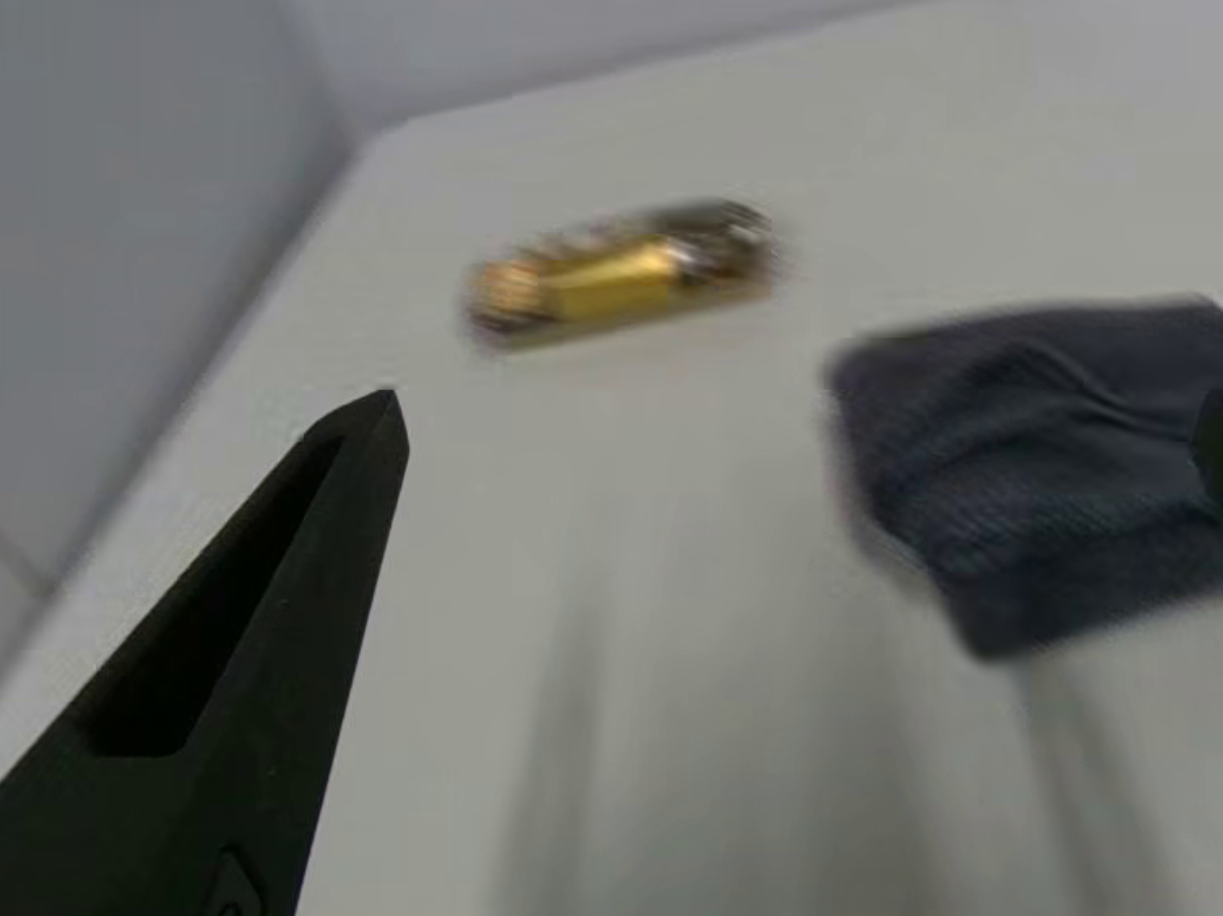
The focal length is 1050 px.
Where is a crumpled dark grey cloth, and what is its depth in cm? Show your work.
Location: (1061, 462)
Endpoints: (1055, 304), (1149, 613)
Span in the image = √((1149 - 1055)² + (613 - 304)²) = 323 px
True span ≈ 7.7 cm
Depth = focal length × true span / span in the image = 1050 × 7.7 / 323 = 25.0 cm
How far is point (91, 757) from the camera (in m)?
0.073
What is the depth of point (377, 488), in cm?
11.3
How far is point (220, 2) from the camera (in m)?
0.527
